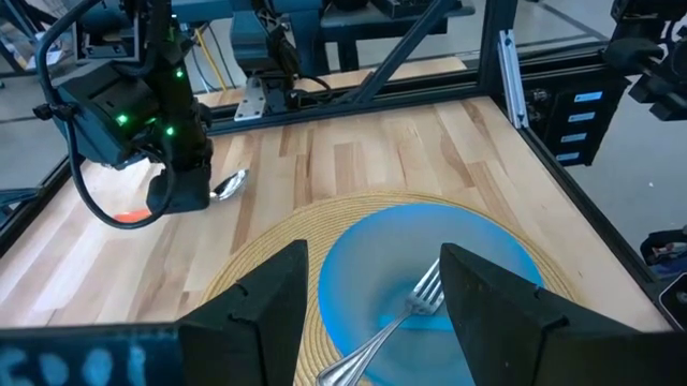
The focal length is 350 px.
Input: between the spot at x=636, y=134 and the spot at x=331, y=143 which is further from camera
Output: spot at x=636, y=134
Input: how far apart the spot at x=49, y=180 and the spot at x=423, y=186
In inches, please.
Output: 22.6
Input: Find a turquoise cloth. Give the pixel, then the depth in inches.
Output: not found
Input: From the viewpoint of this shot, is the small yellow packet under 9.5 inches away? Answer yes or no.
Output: not in this picture
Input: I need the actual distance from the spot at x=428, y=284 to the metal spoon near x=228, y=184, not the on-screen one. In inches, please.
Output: 12.6
